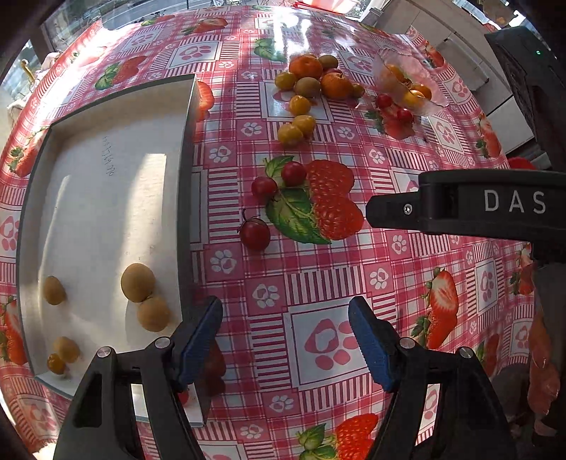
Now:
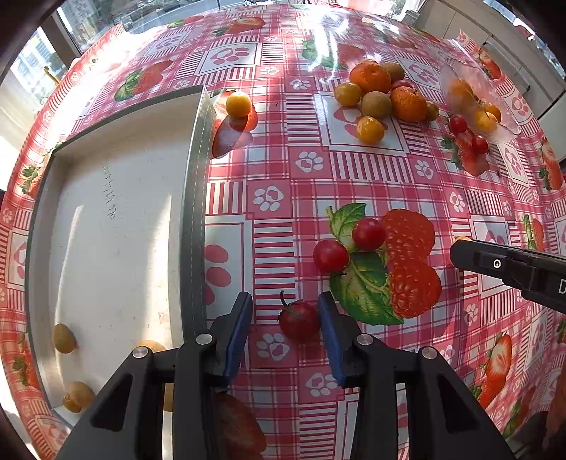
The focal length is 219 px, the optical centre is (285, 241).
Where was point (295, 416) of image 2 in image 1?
[247, 330]
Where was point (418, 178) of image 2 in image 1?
[339, 139]
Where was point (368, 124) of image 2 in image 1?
[296, 100]
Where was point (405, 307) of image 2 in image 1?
[331, 231]
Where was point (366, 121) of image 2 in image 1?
[295, 98]
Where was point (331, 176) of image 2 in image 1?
[267, 138]
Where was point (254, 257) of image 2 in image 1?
[208, 194]
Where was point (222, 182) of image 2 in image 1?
hidden
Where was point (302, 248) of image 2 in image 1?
[244, 186]
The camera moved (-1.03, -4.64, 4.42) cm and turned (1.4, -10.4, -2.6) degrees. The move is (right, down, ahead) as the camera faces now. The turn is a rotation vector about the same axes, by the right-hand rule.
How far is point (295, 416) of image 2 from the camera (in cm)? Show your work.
In image 1: (247, 330)
Lens distortion: too large to triangulate
Depth by eye ≈ 11.1 cm
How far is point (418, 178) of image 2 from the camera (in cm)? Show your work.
In image 1: (339, 139)
Lens distortion: too large to triangulate
Depth by eye ≈ 14.7 cm
